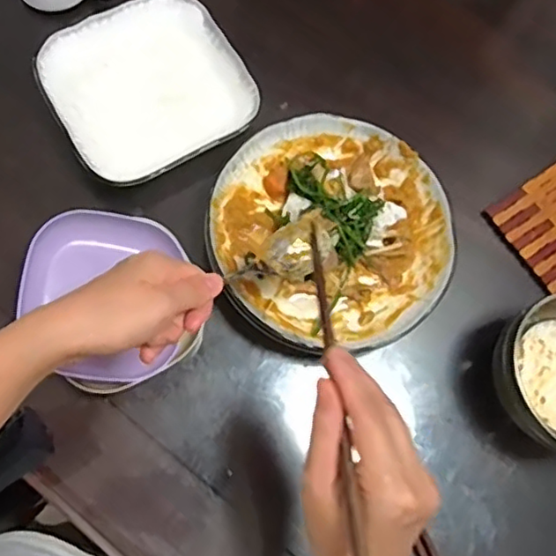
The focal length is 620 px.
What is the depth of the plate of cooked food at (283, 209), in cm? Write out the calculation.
Endpoints: (205, 236), (454, 236)
Real size ≈ 23.6 cm
Apparent size = 454 - 205 = 249 px
Distance = focal length × real size / apparent size = 620 × 23.6 / 249 = 58.8 cm
